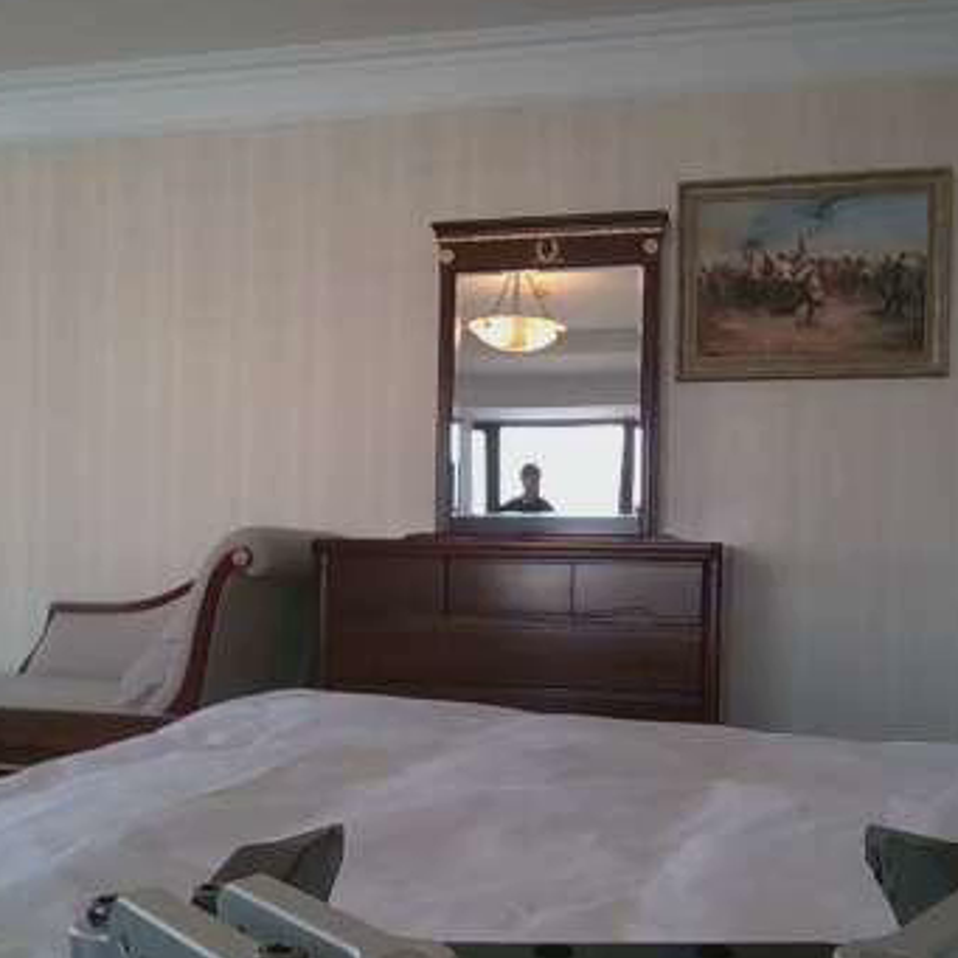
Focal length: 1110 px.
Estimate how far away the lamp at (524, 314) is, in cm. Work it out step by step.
Actual size: about 22.5 cm
Opposite edges: (492, 347), (543, 296)
Apparent size = sqrt((543 - 492)^2 + (347 - 296)^2) = 72 px
Distance = focal length * actual size / apparent size = 1110 * 22.5 / 72 = 346.9 cm
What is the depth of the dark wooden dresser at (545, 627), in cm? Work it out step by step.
Actual size: about 111.2 cm
Opposite edges: (322, 622), (718, 631)
Apparent size = sqrt((718 - 322)^2 + (631 - 622)^2) = 396 px
Distance = focal length * actual size / apparent size = 1110 * 111.2 / 396 = 311.7 cm
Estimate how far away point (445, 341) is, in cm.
346.1
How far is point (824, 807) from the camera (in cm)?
86.4
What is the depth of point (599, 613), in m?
2.954
